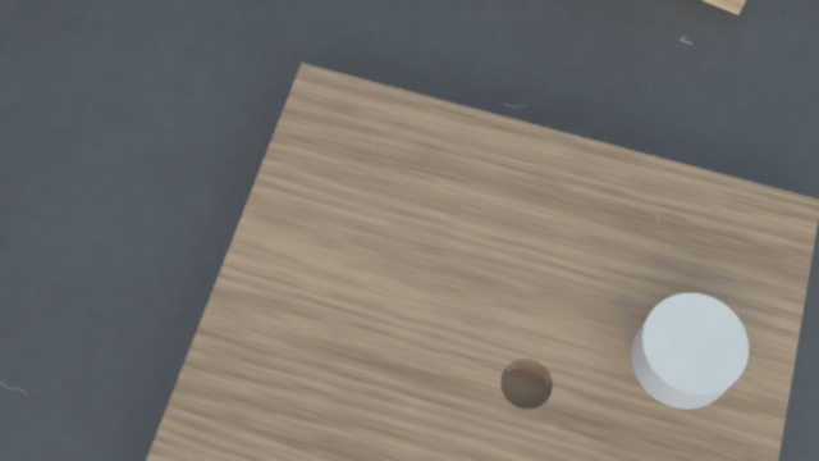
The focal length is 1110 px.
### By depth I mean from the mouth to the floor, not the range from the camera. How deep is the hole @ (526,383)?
approximately 9 millimetres

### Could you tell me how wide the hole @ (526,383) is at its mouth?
approximately 14 millimetres

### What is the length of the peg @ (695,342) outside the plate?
approximately 15 millimetres

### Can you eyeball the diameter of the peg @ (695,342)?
approximately 27 millimetres

